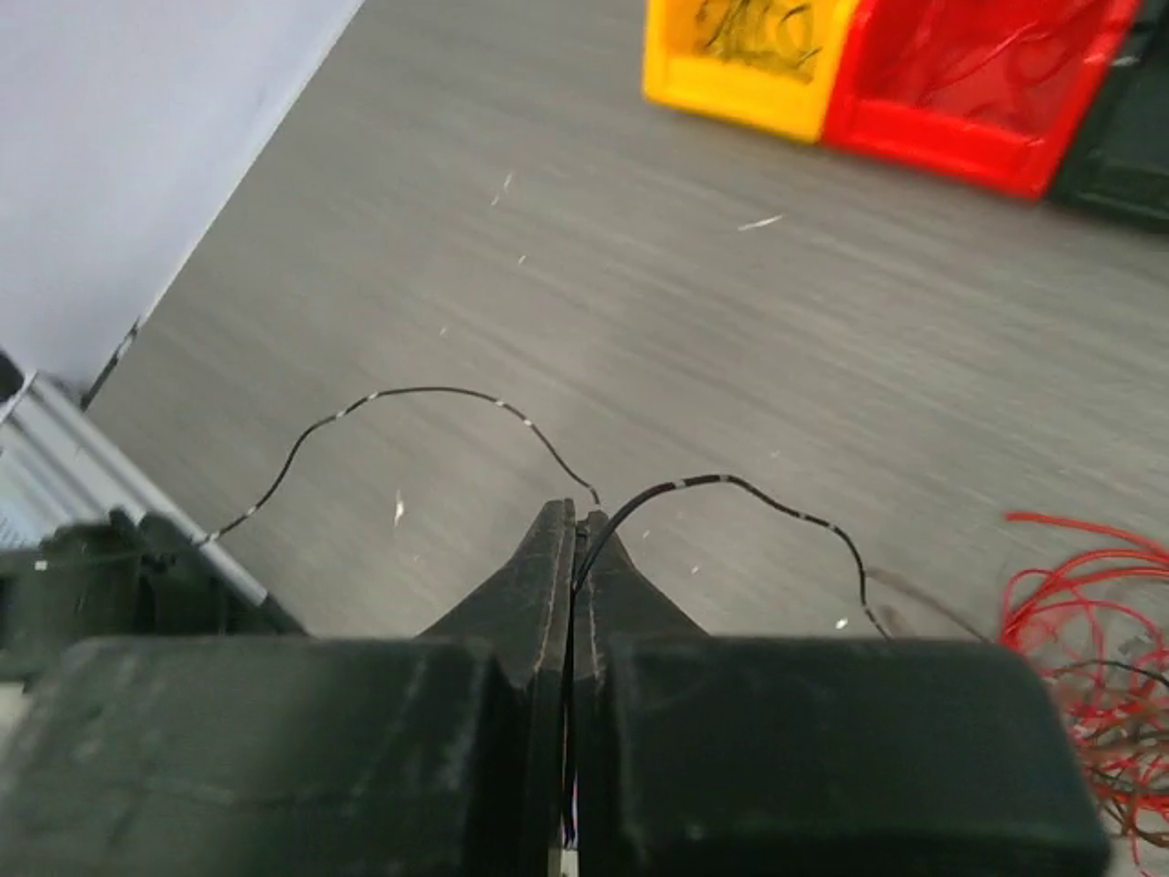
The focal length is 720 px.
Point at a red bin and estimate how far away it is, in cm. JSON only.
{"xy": [972, 90], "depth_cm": 41.1}
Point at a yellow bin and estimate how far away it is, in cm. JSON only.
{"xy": [757, 41], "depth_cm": 45.5}
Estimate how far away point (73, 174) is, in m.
0.56
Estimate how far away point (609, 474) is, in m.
0.43
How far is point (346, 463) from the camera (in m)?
0.49
